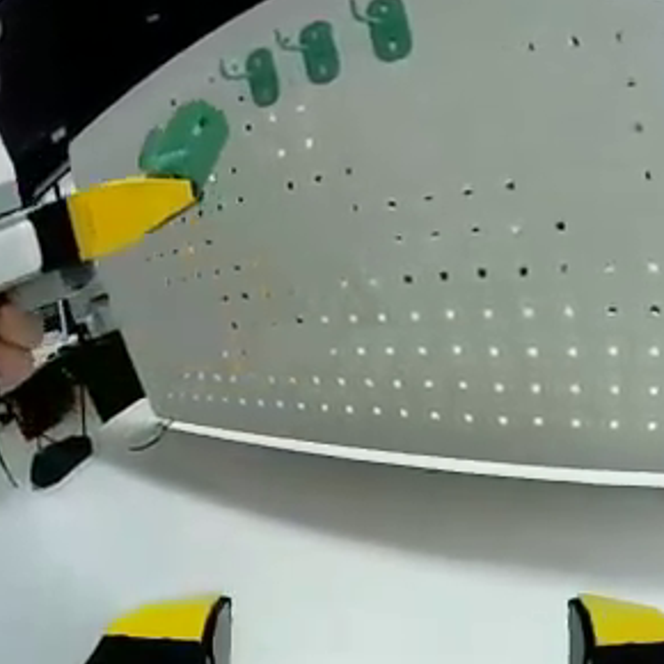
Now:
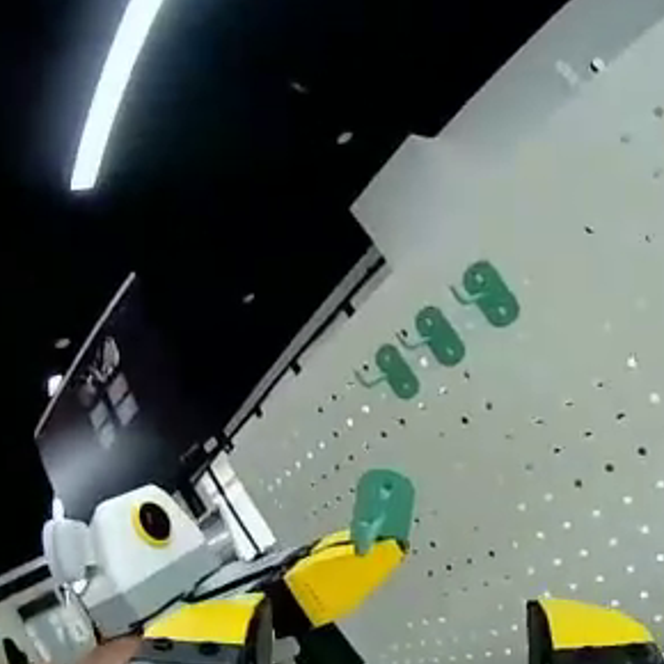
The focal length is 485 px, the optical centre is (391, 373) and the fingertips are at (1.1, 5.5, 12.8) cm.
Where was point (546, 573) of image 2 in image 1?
[349, 357]
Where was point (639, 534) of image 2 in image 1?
[451, 354]
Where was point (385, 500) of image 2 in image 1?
[194, 135]
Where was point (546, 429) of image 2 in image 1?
[395, 212]
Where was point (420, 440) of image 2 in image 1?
[260, 154]
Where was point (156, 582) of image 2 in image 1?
out of view
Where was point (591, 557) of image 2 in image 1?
[396, 358]
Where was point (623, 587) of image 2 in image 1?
[417, 399]
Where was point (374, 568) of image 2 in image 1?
[160, 203]
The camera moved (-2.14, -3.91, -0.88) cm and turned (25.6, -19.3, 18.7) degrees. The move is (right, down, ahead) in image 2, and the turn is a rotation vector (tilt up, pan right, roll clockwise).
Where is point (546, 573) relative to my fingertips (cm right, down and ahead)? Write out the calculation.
In image 1: (349, 357)
Lens distortion: too large to triangulate
Depth ≈ 34.1 cm
Right of the camera ≈ 12.0 cm
Down from the camera ≈ 15.5 cm
From the fingertips = (right, down, depth) - fingertips = (12.0, 15.5, 34.1) - (1.1, 5.5, 12.8) = (10.9, 10.0, 21.3) cm
Is that point where the fingertips would close? no
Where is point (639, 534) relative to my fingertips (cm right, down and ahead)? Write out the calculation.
In image 1: (451, 354)
Lens distortion: too large to triangulate
Depth ≈ 28.5 cm
Right of the camera ≈ 16.9 cm
Down from the camera ≈ 10.9 cm
From the fingertips = (right, down, depth) - fingertips = (16.9, 10.9, 28.5) - (1.1, 5.5, 12.8) = (15.8, 5.4, 15.7) cm
Is that point where the fingertips would close? no
